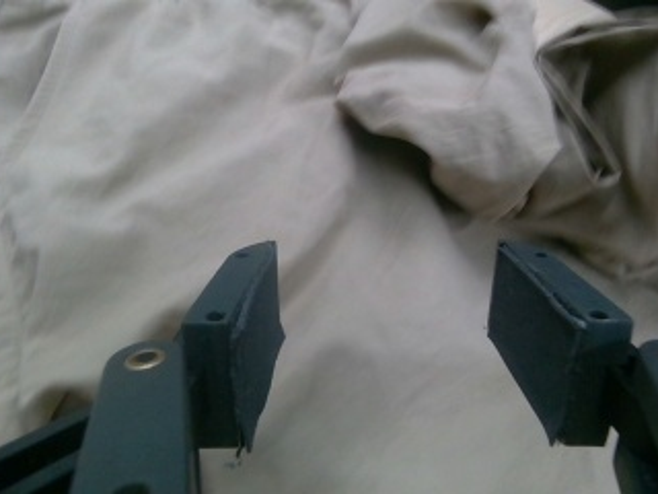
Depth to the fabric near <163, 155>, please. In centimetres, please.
That's 20 centimetres.
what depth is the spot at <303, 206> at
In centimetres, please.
Roughly 20 centimetres from the viewpoint.
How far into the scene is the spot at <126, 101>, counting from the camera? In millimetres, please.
I'd say 211 millimetres.
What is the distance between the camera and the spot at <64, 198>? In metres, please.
Looks like 0.17 metres.
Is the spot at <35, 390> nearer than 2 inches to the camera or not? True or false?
False.
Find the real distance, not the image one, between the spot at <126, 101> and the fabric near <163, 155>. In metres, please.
Roughly 0.04 metres in a straight line.
